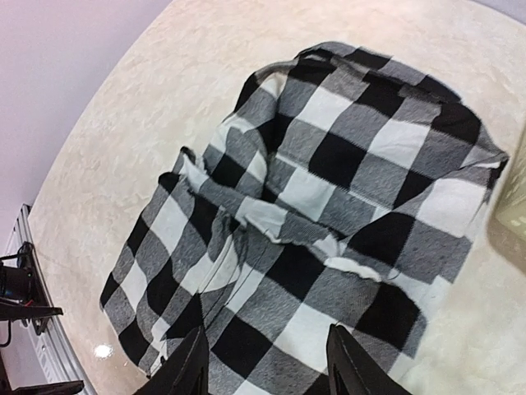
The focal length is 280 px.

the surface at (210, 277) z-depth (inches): 8.0
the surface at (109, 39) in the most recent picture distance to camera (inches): 18.0
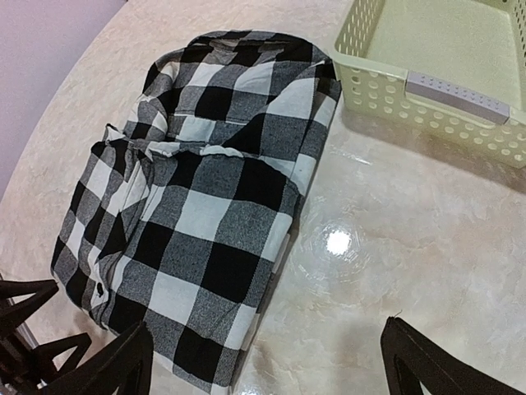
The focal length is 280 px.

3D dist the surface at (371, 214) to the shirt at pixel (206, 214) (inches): 5.4
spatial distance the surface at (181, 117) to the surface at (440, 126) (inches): 10.8
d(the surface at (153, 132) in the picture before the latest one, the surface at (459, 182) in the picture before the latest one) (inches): 13.7
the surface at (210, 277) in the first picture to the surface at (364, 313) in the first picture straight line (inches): 4.5
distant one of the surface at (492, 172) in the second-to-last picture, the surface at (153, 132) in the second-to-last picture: surface at (153, 132) in the second-to-last picture
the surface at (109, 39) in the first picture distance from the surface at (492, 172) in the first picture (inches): 25.4
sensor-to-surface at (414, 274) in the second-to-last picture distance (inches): 6.7
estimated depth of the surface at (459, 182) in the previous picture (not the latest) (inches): 6.2
